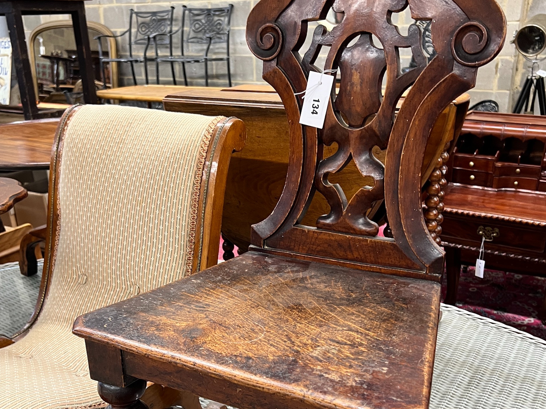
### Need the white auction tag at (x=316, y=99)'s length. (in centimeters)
8.1

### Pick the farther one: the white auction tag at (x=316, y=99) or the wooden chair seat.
white auction tag

